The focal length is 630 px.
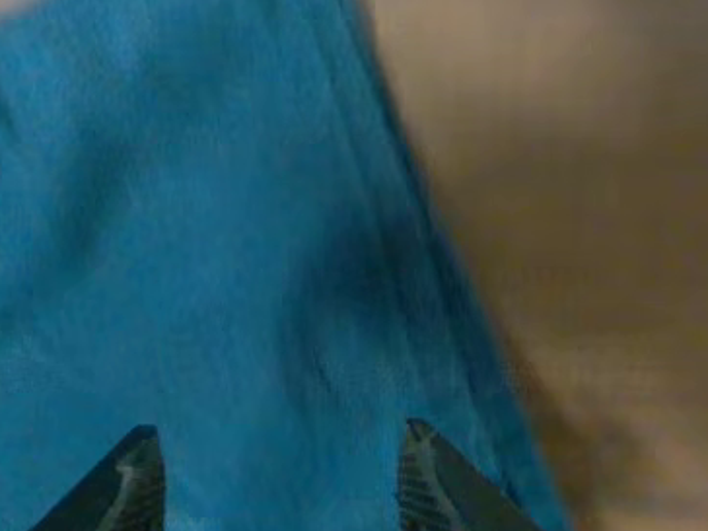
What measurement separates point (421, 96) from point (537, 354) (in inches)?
3.12

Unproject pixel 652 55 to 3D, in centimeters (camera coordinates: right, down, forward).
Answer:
(8.1, -5.8, 18.2)

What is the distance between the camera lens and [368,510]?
0.172 meters

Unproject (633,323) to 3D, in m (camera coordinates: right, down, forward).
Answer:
(0.071, 0.015, 0.172)

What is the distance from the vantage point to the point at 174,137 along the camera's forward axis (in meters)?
0.193

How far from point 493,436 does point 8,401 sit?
0.471 ft

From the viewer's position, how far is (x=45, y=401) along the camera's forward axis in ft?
0.606

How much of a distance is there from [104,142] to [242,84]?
49mm

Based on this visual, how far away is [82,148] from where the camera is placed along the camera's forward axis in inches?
7.70

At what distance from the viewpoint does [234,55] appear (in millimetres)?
195

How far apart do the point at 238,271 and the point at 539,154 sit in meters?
0.091

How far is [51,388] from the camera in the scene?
0.185 meters

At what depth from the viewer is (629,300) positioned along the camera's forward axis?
173 mm

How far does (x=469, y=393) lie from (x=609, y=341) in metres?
0.038

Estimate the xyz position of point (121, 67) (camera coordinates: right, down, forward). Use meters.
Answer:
(-0.077, -0.066, 0.198)

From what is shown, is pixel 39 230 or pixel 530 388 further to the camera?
pixel 39 230

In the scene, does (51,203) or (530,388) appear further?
(51,203)

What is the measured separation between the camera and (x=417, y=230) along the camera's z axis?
18.1cm

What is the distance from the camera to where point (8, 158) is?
0.198m

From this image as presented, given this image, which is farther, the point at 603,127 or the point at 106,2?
the point at 106,2
